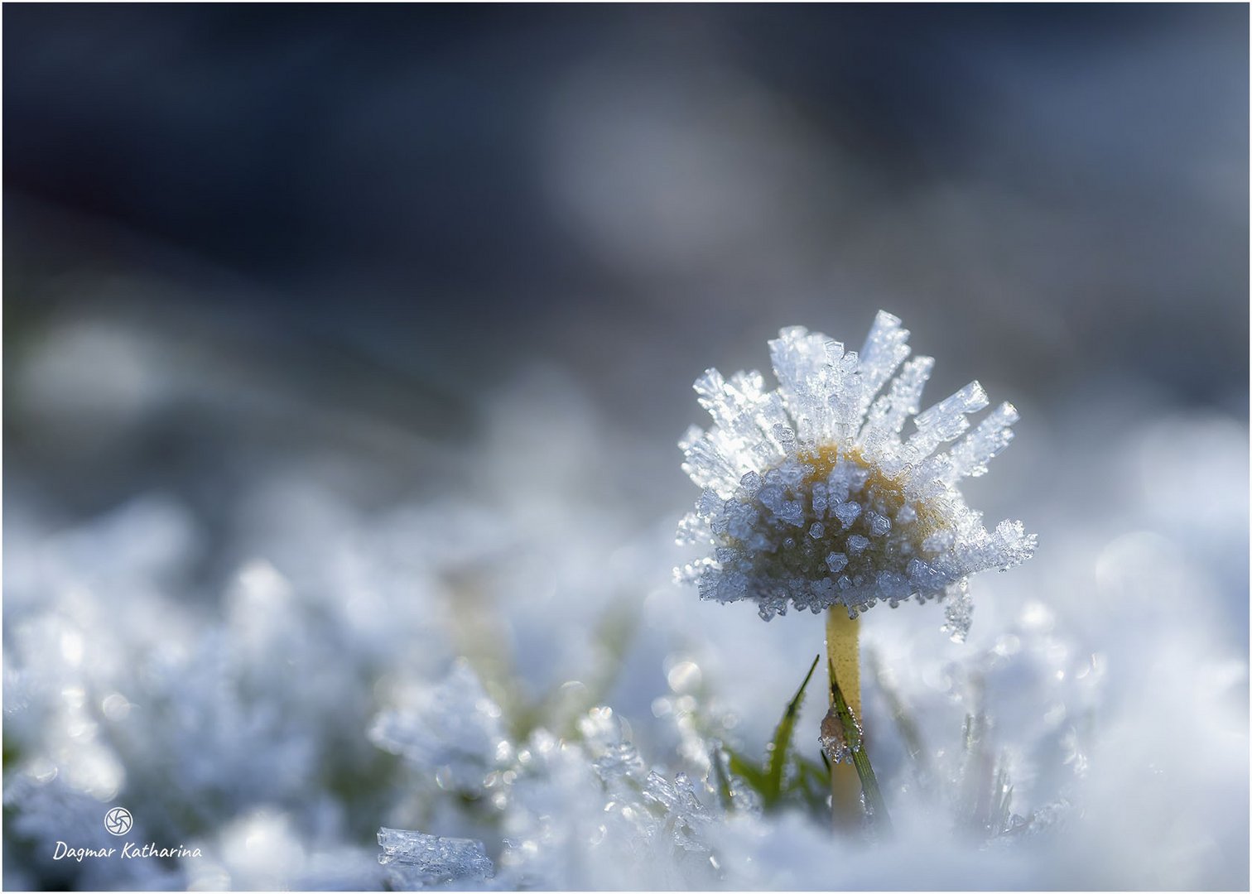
**Question:** How long would a straight line from the yellow flower stem at 851,695 to the green grass blade at 859,757 be? A rough figure will do.
**Answer:** 3 millimeters

**Question:** Give the depth of the spot at 215,767 relative to the camera. A rough figure will do.
**Answer:** 91 millimeters

**Question:** I want to know how far the yellow flower stem at 851,695 is from the camera. A rough figure will do.
**Answer:** 72 millimeters

**Question:** How much distance separates the camera from the green grass blade at 859,757? A rough figure will do.
**Answer:** 71 millimeters

**Question:** how far away is the spot at 845,391 from the camera in this shot
A rough figure will do.
**Answer:** 70 millimeters

**Question:** Guess how far the spot at 184,719 is from the lens. A rough figure will do.
**Answer:** 92 millimeters

**Question:** Estimate how far from the lens the spot at 1012,726 is. A rough figure will do.
**Answer:** 78 millimeters

